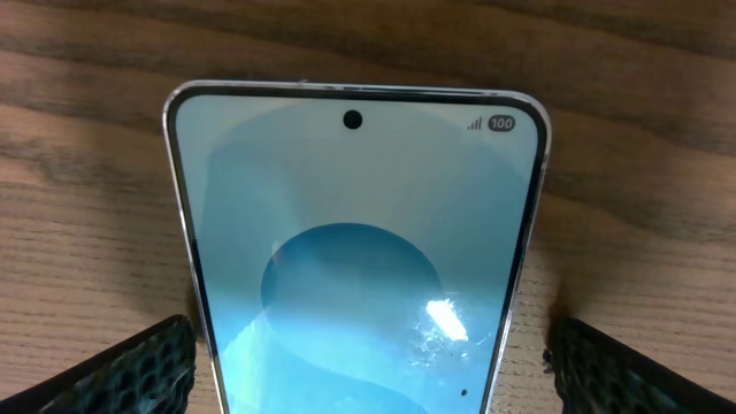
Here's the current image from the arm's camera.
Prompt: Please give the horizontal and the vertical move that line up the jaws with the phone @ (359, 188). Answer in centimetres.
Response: left by 0.1 / up by 4.4

